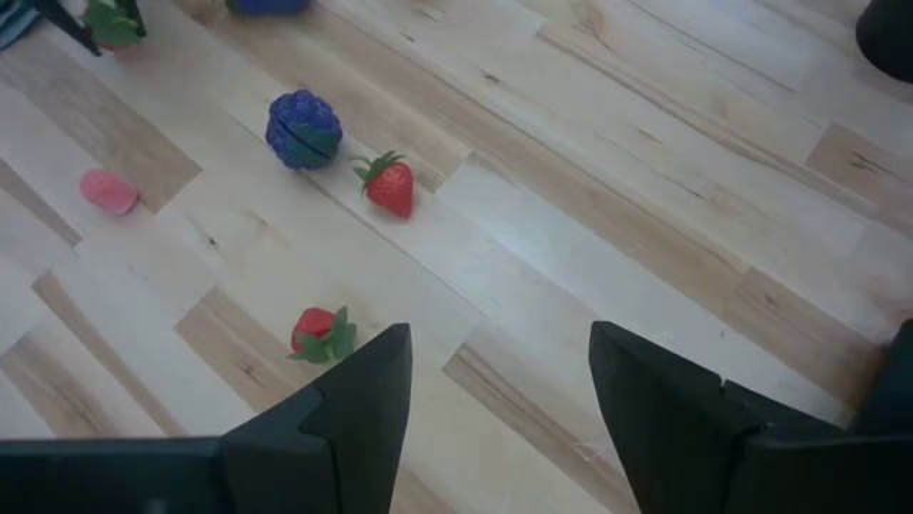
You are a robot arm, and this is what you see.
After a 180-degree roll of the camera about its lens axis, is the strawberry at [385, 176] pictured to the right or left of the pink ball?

Left.

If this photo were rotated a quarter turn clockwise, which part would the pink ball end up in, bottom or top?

Top.

